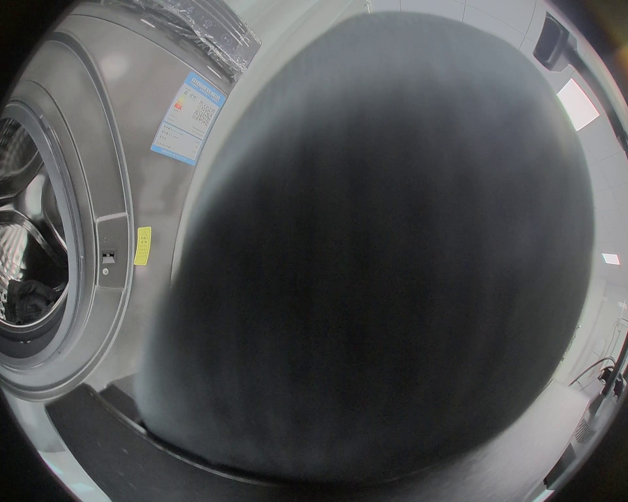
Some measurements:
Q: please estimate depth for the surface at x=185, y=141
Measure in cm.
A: Looks like 16.1 cm.
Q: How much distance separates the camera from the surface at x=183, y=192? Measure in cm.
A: Approximately 19.2 cm.
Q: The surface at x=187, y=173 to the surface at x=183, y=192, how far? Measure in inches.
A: Estimated: 1.1 in.
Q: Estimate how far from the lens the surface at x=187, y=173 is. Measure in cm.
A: That's 18.6 cm.
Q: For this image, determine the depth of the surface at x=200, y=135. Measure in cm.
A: Somewhere near 17.4 cm.
